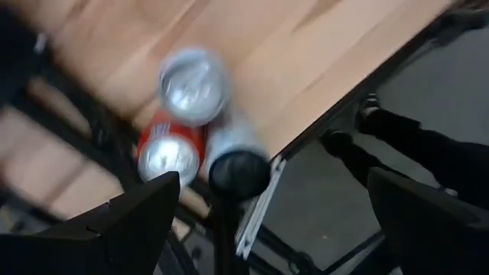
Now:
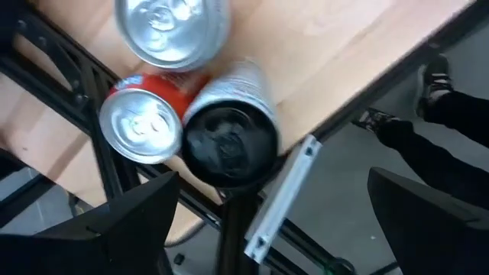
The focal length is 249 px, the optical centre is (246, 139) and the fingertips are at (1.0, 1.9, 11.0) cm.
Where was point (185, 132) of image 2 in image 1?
[211, 169]
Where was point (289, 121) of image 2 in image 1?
[264, 144]
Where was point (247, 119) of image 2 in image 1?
[253, 160]
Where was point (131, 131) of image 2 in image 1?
[160, 167]
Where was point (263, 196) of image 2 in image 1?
[243, 207]
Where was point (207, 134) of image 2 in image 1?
[226, 170]
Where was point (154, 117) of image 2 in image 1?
[179, 156]
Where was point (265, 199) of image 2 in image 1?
[246, 211]
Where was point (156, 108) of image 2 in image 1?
[181, 150]
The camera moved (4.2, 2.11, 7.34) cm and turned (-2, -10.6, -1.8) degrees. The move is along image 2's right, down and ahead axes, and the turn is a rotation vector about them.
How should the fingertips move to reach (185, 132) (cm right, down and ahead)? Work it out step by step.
In image 1: (211, 169)
Lens distortion: small
With the camera's turn undone = (211, 169) rotated by (2, 10.6, 1.8) degrees = (257, 160)
Disparity in x = 257 - 185 = 72 px
Pixels from centre = 257 - 246 = 11 px
Depth = (focal length × move right - pixels from centre × move ahead) / disparity = (249 × 4.2 - 11 × 7.34) / 72 = (1045.8 - 80.74) / 72 = 965.06 / 72 = 13.4 cm
Right of the camera = (x - centre x) × depth / focal length = (185 - 246) × 13.4 / 249 = -3.3 cm
Down from the camera = (y - centre y) × depth / focal length = (132 - 139) × 13.4 / 249 = -0.4 cm
From the fingertips = (right, down, depth) - fingertips = (-3.3, -0.4, 13.4) - (1.0, 1.9, 11.0) = (-4.3, -2.3, 2.4) cm
Is that point where the fingertips would close? no
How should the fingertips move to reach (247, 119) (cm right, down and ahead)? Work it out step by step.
In image 1: (253, 160)
Lens distortion: small
With the camera's turn undone = (253, 160) rotated by (2, 10.6, 1.8) degrees = (299, 153)
Disparity in x = 299 - 247 = 52 px
Pixels from centre = 299 - 246 = 53 px
Depth = (focal length × move right - pixels from centre × move ahead) / disparity = (249 × 4.2 - 53 × 7.34) / 52 = (1045.8 - 389.02) / 52 = 656.78 / 52 = 12.6 cm
Right of the camera = (x - centre x) × depth / focal length = (247 - 246) × 12.6 / 249 = 0.1 cm
Down from the camera = (y - centre y) × depth / focal length = (119 - 139) × 12.6 / 249 = -1.0 cm
From the fingertips = (right, down, depth) - fingertips = (0.1, -1.0, 12.6) - (1.0, 1.9, 11.0) = (-0.9, -2.9, 1.6) cm
Is that point where the fingertips would close? no
